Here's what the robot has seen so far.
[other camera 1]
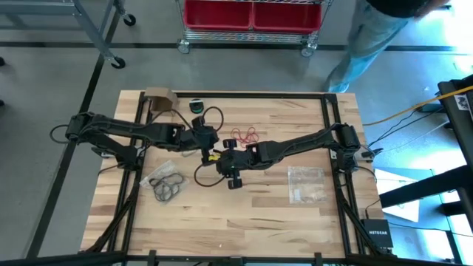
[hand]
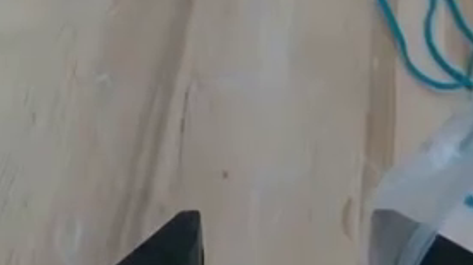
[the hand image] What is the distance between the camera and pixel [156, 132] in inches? 9.4 in.
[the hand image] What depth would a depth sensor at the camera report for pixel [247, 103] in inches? 10.0 in.
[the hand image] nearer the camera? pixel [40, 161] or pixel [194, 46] Pixel [40, 161].
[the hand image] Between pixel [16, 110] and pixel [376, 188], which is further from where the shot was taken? Pixel [376, 188].
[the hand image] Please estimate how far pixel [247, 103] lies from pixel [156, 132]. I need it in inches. 1.7 in.
